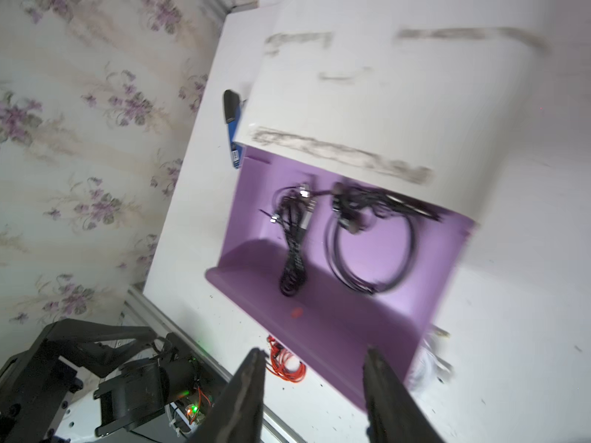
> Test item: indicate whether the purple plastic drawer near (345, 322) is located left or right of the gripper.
right
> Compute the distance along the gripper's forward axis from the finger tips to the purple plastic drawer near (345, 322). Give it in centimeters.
9.8 centimeters
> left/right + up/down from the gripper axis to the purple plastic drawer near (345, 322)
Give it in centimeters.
3.1 centimeters right, 8.7 centimeters down
